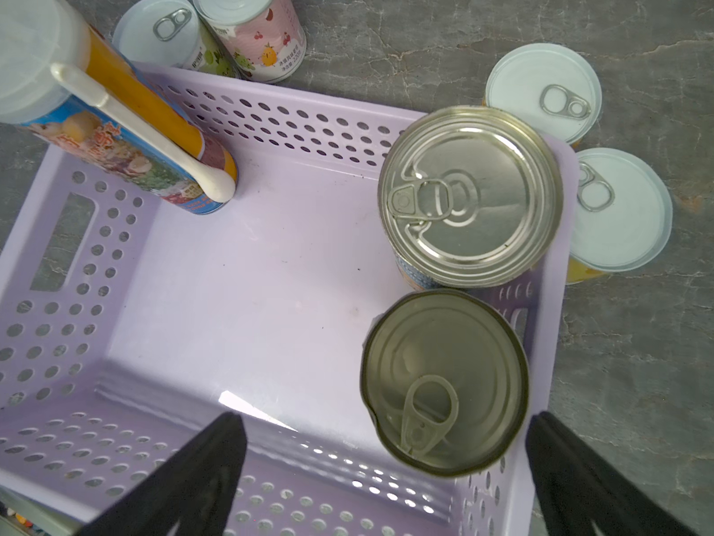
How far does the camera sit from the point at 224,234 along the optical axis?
0.280 metres

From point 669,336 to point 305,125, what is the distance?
30.8 cm

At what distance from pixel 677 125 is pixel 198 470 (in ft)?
1.239

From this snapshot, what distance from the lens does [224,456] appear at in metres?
0.091

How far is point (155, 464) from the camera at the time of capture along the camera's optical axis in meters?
0.224

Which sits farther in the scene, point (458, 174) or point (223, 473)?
point (458, 174)

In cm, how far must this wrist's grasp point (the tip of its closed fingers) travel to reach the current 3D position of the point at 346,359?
15.0

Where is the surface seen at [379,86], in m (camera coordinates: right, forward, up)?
(0.023, 0.279, 0.160)

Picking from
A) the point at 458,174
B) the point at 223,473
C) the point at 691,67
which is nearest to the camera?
the point at 223,473

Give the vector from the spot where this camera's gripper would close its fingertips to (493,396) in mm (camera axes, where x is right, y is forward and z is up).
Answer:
(49, 29, -2)

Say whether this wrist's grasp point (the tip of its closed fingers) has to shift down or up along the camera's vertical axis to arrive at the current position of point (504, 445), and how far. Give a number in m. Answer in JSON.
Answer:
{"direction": "down", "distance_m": 0.020}

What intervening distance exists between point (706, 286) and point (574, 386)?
125 mm

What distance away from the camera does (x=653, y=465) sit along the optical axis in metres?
0.197

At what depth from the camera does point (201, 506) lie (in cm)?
8.5

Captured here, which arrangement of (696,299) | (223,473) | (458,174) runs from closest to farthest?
(223,473) < (458,174) < (696,299)

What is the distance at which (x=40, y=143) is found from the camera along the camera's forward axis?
334 millimetres

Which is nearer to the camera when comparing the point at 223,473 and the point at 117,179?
the point at 223,473

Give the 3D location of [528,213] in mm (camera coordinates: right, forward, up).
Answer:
(78, 130, 23)

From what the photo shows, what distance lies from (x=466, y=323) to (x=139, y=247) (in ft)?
0.957

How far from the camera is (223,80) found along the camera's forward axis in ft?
0.677

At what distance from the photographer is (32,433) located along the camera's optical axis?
224 mm

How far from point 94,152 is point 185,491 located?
0.195 metres

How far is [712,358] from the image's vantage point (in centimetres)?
20.0

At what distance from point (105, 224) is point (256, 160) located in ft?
0.420

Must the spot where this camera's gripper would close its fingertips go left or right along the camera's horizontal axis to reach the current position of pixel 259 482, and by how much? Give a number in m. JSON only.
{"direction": "left", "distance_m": 0.076}

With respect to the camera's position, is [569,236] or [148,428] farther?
[148,428]

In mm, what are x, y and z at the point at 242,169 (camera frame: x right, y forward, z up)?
(-104, 286, 86)
